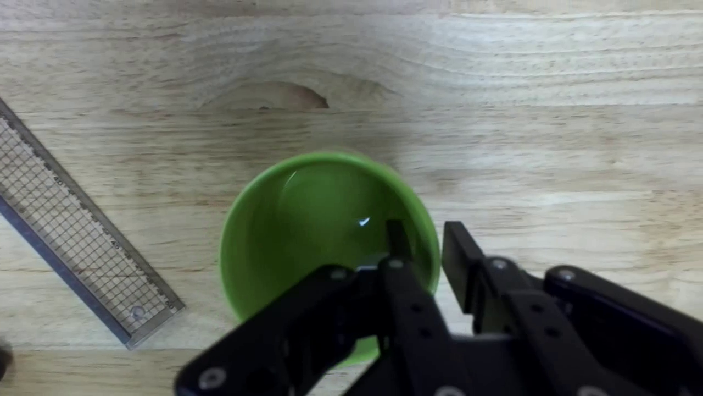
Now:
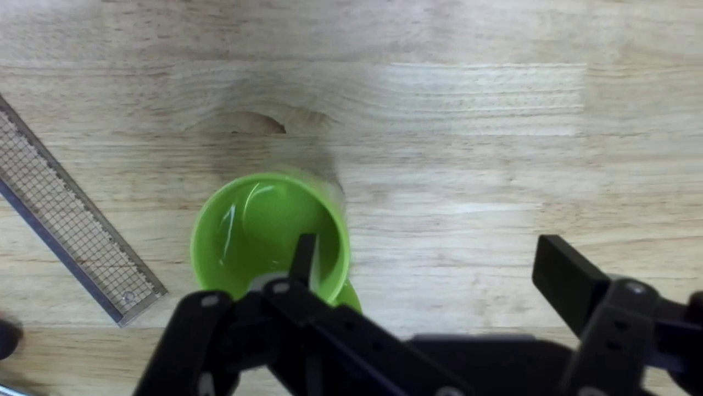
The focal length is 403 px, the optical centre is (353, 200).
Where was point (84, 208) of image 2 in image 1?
[81, 205]
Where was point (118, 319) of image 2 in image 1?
[126, 339]
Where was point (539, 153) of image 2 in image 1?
[650, 128]
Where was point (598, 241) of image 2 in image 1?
out of view
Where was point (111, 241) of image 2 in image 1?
[114, 245]
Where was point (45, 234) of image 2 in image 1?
[34, 237]
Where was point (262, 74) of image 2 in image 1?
[298, 32]
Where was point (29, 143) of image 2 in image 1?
[10, 126]
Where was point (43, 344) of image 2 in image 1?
[37, 369]
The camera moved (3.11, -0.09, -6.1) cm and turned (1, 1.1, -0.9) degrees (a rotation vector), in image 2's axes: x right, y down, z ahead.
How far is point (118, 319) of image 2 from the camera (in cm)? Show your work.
In image 1: (126, 339)
Lens distortion: small
With the camera's turn undone = (126, 339) rotated by (-1, -1.1, 0.9) degrees = (112, 345)
Disparity in y = 345 - 319 = 26 px
Pixels from centre = 345 - 200 = 145 px
Depth = (focal length * move down - pixels from centre * move ahead) / disparity = (403 * (-0.09) - 145 * (-6.1)) / 26 = (-36.27 - (-884.5)) / 26 = 848.23 / 26 = 32.6 cm
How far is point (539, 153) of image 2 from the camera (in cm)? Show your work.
In image 1: (650, 128)
Lens distortion: small
With the camera's turn undone = (650, 128) rotated by (-1, -1.1, 0.9) degrees = (638, 141)
Disparity in x = 638 - 539 = 99 px
Pixels from centre = 638 - 353 = 285 px
Depth = (focal length * move right - pixels from centre * move ahead) / disparity = (403 * 3.11 - 285 * (-6.1)) / 99 = (1253.33 - (-1738.5)) / 99 = 2991.83 / 99 = 30.2 cm
